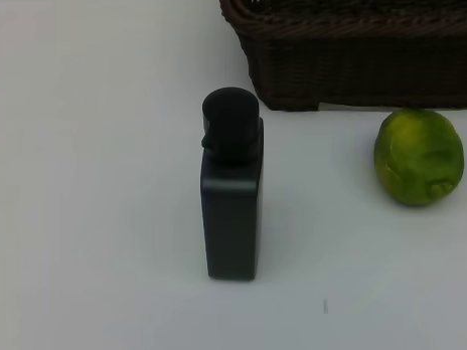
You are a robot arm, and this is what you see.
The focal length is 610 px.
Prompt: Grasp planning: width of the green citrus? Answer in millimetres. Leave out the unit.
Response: 65

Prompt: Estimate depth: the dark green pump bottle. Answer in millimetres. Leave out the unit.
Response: 351

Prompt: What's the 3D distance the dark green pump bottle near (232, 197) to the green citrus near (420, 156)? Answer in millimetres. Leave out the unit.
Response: 165

